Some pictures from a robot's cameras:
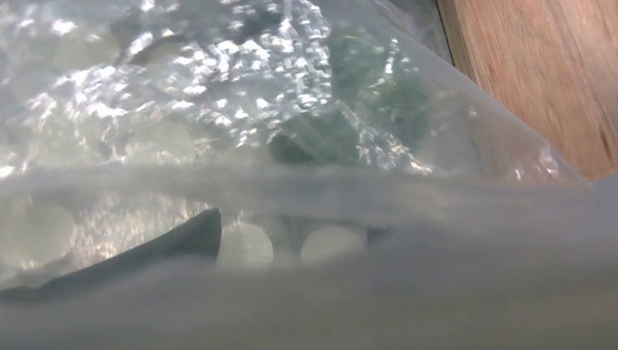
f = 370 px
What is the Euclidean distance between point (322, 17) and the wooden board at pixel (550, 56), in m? approximately 0.159 m
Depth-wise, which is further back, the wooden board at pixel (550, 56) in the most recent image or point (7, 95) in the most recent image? the wooden board at pixel (550, 56) in the most recent image
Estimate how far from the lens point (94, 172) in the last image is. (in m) approximately 0.157 m
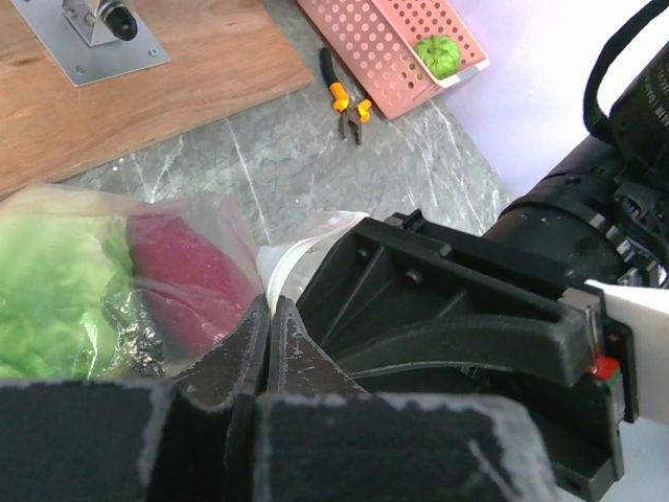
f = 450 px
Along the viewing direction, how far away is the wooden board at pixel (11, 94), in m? approximately 0.316 m
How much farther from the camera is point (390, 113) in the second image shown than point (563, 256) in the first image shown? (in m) 0.375 m
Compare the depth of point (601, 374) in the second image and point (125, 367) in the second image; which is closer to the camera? point (601, 374) in the second image
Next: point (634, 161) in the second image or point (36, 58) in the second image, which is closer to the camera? point (634, 161) in the second image
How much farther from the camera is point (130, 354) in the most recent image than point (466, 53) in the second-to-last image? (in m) 0.034 m
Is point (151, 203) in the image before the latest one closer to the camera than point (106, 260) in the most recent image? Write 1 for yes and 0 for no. 1
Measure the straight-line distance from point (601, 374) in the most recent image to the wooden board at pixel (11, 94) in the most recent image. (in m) approximately 0.397 m
